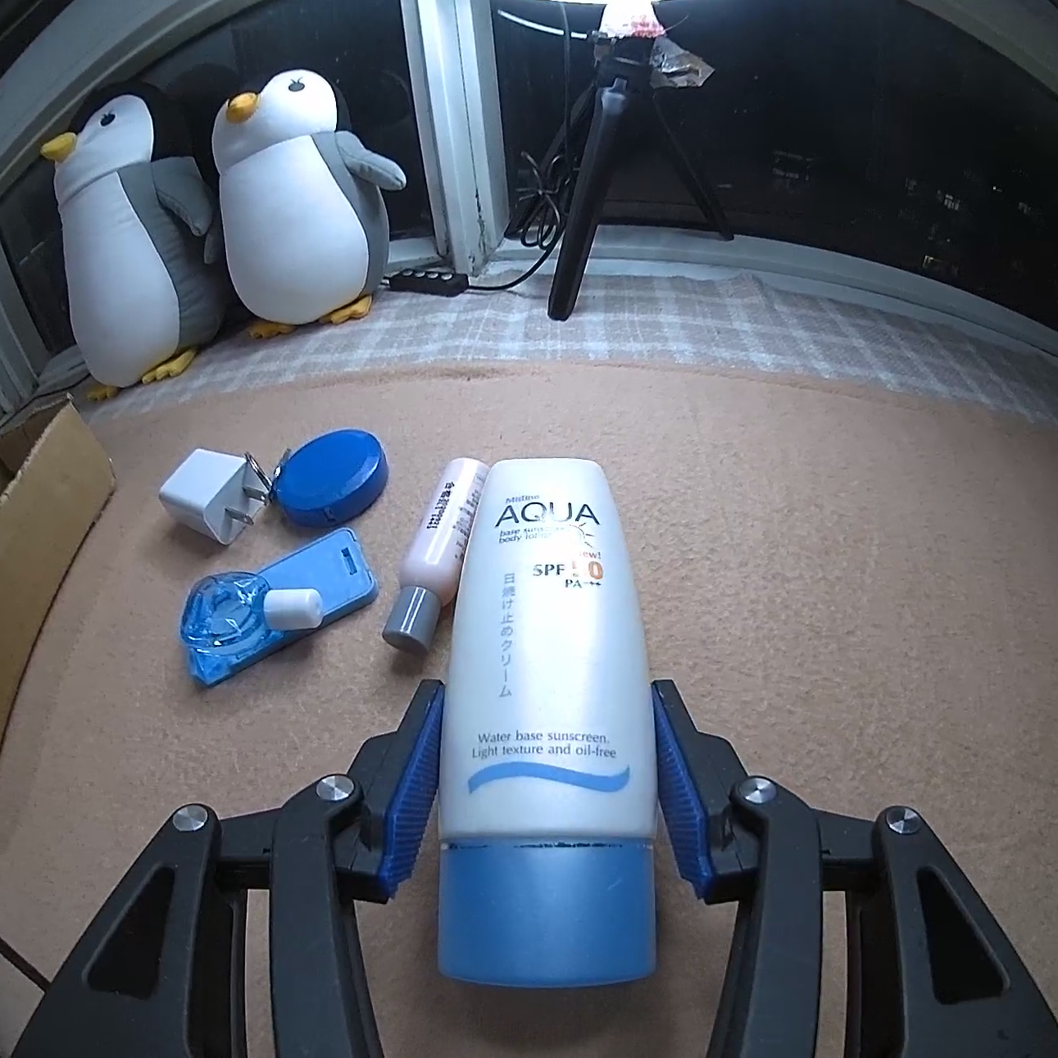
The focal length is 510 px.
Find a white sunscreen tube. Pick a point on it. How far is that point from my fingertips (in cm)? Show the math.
Where the fingertips would meet: pixel (549, 702), depth ~ 12.9 cm
White sunscreen tube: pixel (547, 648), depth ~ 10.5 cm
Ahead = object depth - fingertip depth = 10.5 - 12.9 = -2.4 cm
Right of the fingertips ~ -0.1 cm
Down from the fingertips ~ -1.9 cm
Total distance = sqrt(ahead**2 + right**2 + down**2) = sqrt((-2.4)**2 + (-0.1)**2 + (-1.9)**2) = 3.1 cm
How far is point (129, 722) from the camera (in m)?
0.142
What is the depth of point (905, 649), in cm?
14.5
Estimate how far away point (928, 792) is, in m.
0.114
